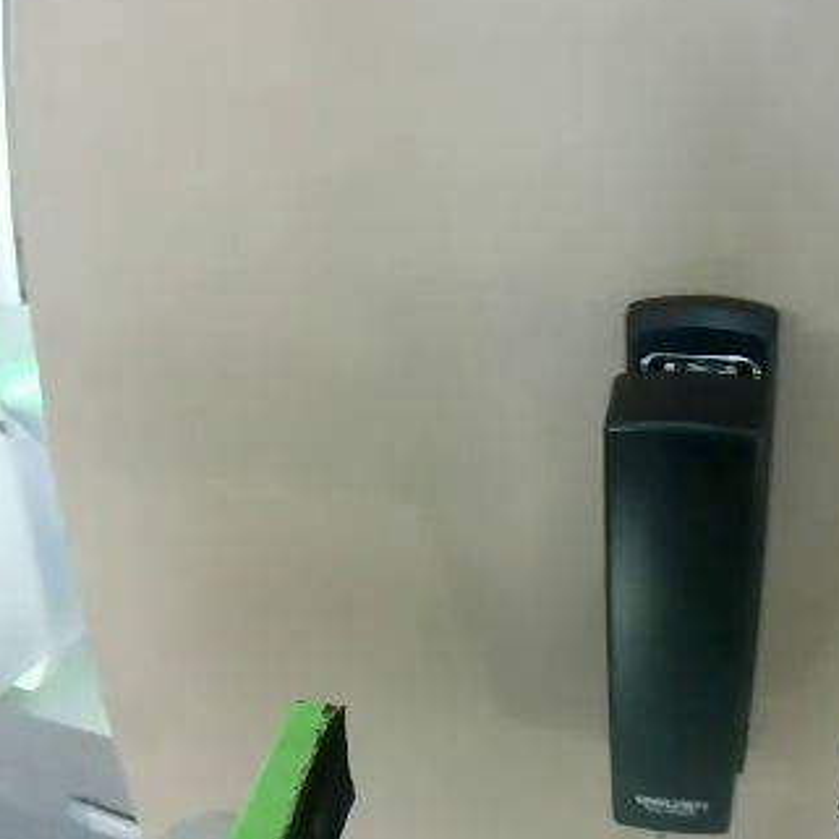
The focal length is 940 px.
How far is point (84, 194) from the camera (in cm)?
22.2
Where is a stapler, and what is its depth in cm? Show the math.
Position in the image: (686, 576)
Endpoints: (604, 558), (760, 568)
Size in the image = √((760 − 604)² + (568 − 558)²) = 156 px
Actual size ≈ 2.8 cm
Depth = focal length × actual size ÷ size in the image = 940 × 2.8 ÷ 156 = 16.9 cm
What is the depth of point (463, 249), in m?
0.206
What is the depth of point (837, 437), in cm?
20.1
